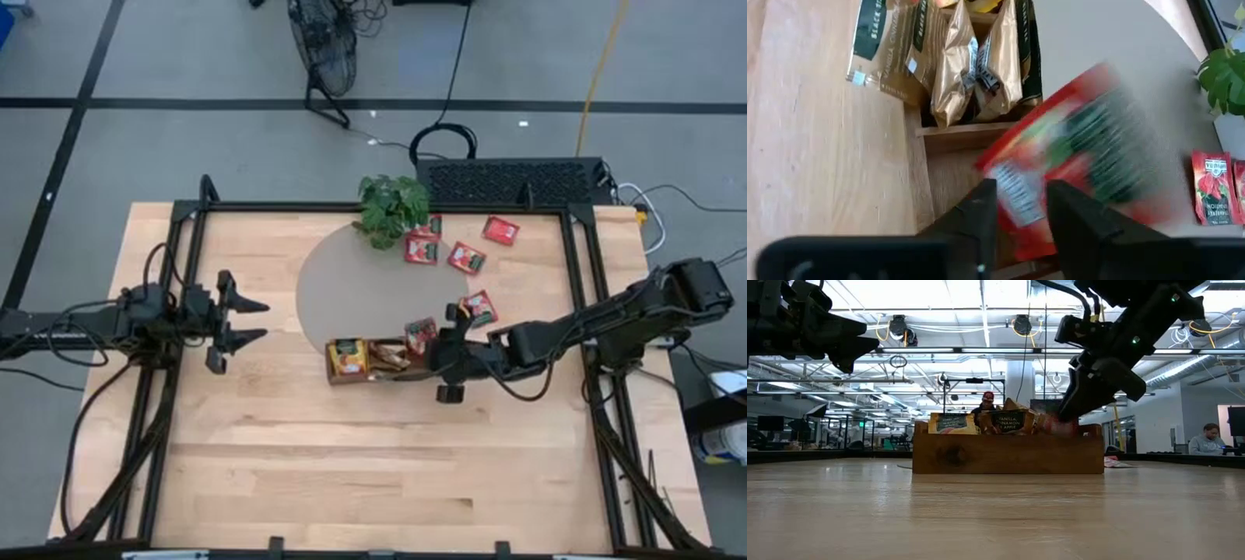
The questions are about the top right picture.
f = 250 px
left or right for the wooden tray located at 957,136 Left.
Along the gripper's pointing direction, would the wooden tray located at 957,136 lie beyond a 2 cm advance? Yes.
